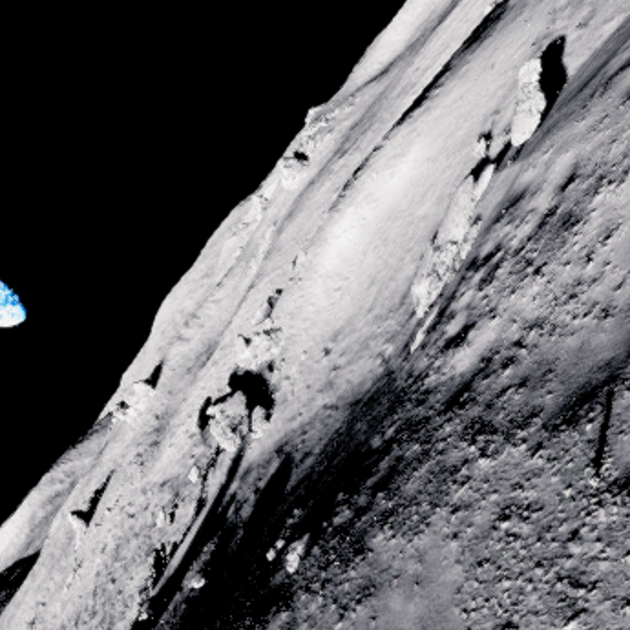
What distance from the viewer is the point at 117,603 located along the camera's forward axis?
3338 cm

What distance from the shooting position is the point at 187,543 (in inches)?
728

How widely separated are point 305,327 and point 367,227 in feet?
13.0

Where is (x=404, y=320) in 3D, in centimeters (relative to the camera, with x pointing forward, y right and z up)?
(1214, 190, -5)

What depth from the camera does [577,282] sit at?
548 centimetres

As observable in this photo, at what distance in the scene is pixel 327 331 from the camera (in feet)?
58.3

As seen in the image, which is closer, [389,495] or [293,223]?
[389,495]

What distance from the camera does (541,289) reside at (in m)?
6.05

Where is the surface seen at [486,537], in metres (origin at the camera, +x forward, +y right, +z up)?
(4.59, 1.32, -1.66)

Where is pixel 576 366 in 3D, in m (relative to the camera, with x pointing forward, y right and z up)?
(4.85, 2.20, -0.40)

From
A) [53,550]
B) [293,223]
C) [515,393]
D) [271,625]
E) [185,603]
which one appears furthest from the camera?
[53,550]

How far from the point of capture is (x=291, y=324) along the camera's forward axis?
2034cm

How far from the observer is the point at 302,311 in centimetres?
1999

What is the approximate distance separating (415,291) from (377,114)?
30943 millimetres

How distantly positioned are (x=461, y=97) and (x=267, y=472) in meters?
10.8

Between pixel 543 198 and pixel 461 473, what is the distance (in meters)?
3.53

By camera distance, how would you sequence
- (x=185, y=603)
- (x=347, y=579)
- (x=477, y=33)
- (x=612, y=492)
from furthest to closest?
(x=477, y=33) → (x=185, y=603) → (x=347, y=579) → (x=612, y=492)

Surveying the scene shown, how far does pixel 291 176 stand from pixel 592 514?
56880 millimetres

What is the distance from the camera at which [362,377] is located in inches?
514

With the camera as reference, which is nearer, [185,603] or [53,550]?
[185,603]

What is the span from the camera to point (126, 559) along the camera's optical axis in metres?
37.5

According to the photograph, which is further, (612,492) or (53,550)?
(53,550)

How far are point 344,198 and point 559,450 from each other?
16910mm
